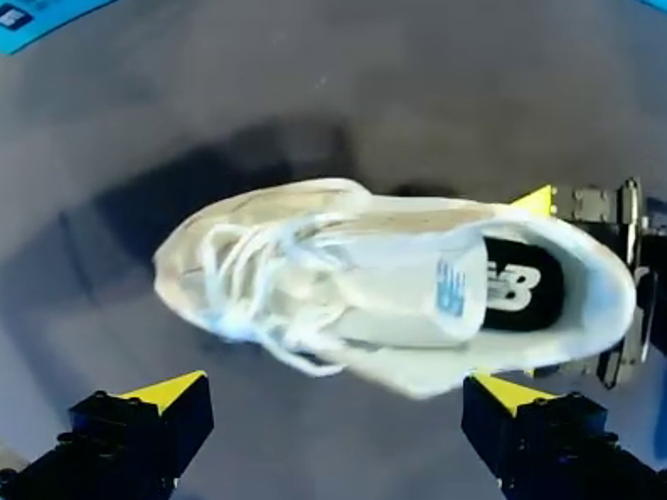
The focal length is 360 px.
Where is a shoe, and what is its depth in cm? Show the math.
Pixel: (384, 288)
Edges: (380, 383), (407, 198)
Apparent size = √((407 − 380)² + (383 − 198)²) = 187 px
Real size ≈ 9.1 cm
Depth = focal length × real size ÷ apparent size = 360 × 9.1 ÷ 187 = 17.5 cm
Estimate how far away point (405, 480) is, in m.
0.258
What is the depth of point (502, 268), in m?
0.205
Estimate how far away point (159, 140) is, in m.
0.269
